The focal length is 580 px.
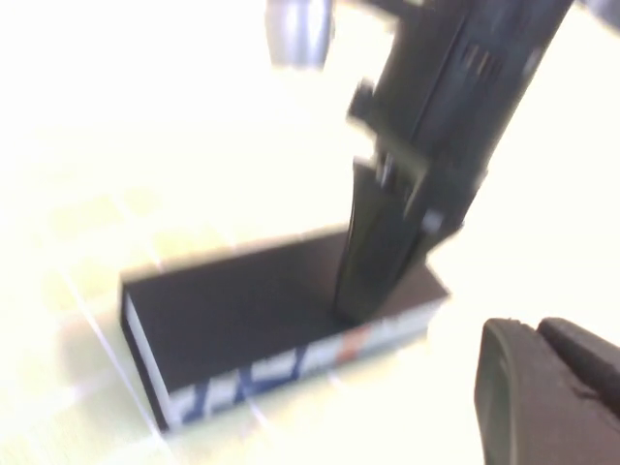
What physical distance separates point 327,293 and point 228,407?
7.7 centimetres

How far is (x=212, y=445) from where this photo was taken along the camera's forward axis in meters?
0.27

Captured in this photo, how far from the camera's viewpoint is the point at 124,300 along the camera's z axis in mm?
296

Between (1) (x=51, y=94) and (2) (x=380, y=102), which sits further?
(1) (x=51, y=94)

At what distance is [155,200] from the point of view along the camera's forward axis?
40.2 cm

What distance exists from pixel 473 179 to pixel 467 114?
2.7 centimetres

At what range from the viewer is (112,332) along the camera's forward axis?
0.33m

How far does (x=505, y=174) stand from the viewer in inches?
17.82

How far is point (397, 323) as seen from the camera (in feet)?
1.04

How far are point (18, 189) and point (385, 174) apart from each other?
0.27m

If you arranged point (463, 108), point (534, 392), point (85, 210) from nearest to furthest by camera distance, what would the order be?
point (534, 392)
point (463, 108)
point (85, 210)

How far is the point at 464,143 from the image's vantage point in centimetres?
21.9

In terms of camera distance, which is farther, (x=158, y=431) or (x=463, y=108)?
(x=158, y=431)

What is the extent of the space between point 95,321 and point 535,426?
0.30 meters

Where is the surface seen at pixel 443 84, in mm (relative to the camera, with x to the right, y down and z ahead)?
(49, -56, 210)

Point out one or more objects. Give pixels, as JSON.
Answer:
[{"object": "glasses case", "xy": [232, 312]}]

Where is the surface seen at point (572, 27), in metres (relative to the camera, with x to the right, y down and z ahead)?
(0.300, -0.241, 0.667)

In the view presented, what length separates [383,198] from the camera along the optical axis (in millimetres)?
255
